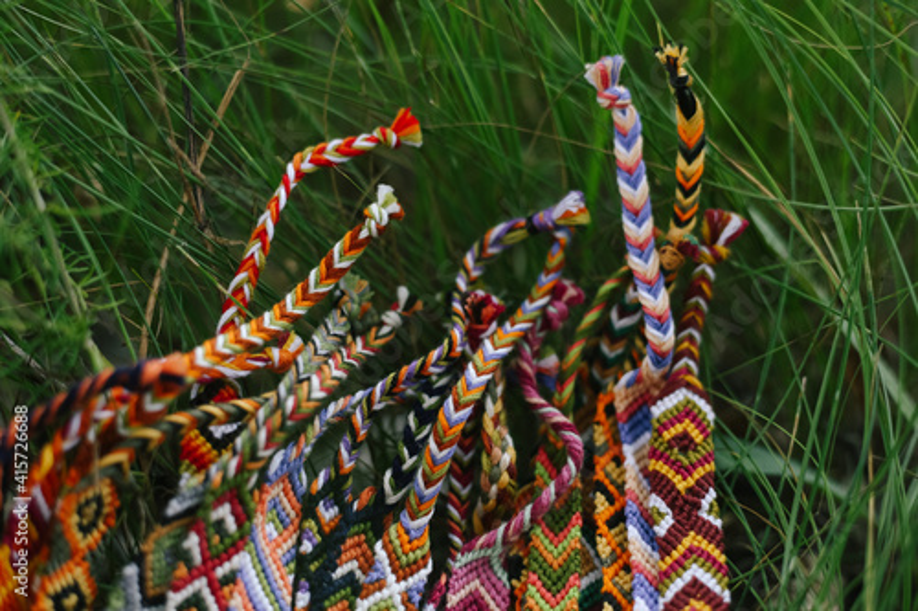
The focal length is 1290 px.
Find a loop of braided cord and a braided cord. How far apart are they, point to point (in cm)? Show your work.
Loop of braided cord: at (283, 191), depth: about 32.5 cm
Braided cord: at (658, 325), depth: about 32.2 cm
Gap in the image plane: about 10.0 cm
Depth gap = 32.5 - 32.2 = 0.3 cm
Total distance = sqrt(gap in the image plane^2 + depth gap^2) = sqrt(10.0^2 + 0.3^2) = 10.0 cm
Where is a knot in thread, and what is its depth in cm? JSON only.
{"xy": [562, 213], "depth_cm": 33.4}
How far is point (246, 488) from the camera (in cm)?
28.9
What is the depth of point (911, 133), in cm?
35.3
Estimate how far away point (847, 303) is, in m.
0.320
